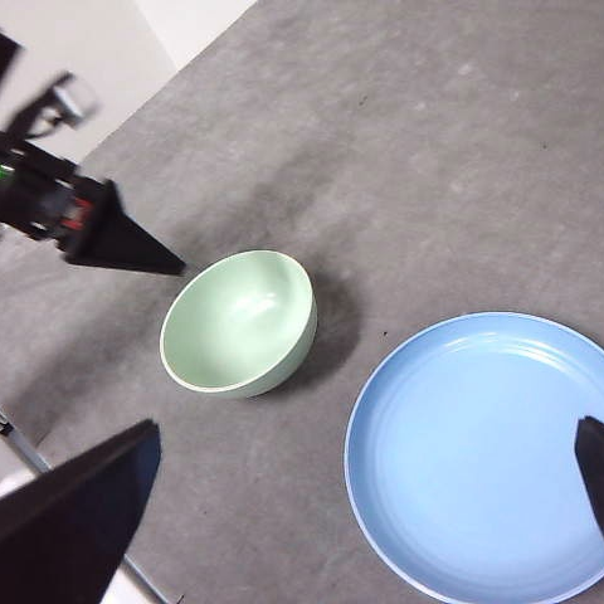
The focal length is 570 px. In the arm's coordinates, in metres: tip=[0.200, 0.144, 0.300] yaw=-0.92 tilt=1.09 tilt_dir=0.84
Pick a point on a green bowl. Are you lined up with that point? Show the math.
Green bowl: pixel (238, 330)
Going straight down, the gripper lands: below the picture
Offset right in the picture ≈ -0.212 m
Offset up in the picture ≈ 0.255 m
Picture right, in the arm's axes = (cos(yaw), sin(yaw)) = (cos(-0.92), sin(-0.92)) = (0.606, -0.796)
Picture up, in the arm's axes = (-sin(yaw), cos(yaw)) = (0.796, 0.606)
Move = offset right × picture right + offset up × picture up = -0.212 × (0.606, -0.796) + 0.255 × (0.796, 0.606) = (0.075, 0.323) m
New position = tip + move = (0.200, 0.144) + (0.075, 0.323) = (0.275, 0.467) m
Distance to move = √(0.075² + 0.323²) = 0.332 m
Lined up (within 0.02 m)? 0.332 ≥ 0.02, so no
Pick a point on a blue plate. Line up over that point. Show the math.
Blue plate: pixel (467, 496)
Going straight down, the gripper lands: below the picture
Offset right in the picture ≈ -0.022 m
Offset up in the picture ≈ 0.086 m
Picture right, in the arm's axes = (cos(yaw), sin(yaw)) = (cos(-0.92), sin(-0.92)) = (0.606, -0.796)
Picture up, in the arm's axes = (-sin(yaw), cos(yaw)) = (0.796, 0.606)
Move = offset right × picture right + offset up × picture up = -0.022 × (0.606, -0.796) + 0.086 × (0.796, 0.606) = (0.055, 0.070) m
New position = tip + move = (0.200, 0.144) + (0.055, 0.070) = (0.255, 0.214) m
Distance to move = √(0.055² + 0.070²) = 0.089 m
Lined up before the move (within 0.02 m)? 0.089 ≥ 0.02, so no
